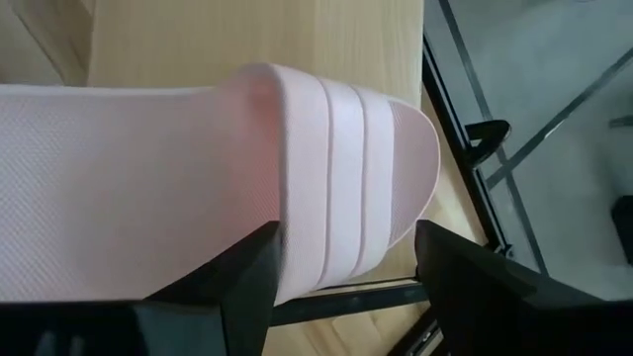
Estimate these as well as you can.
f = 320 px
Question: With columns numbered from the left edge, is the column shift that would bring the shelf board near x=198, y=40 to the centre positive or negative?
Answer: positive

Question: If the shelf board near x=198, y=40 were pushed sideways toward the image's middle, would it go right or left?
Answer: right

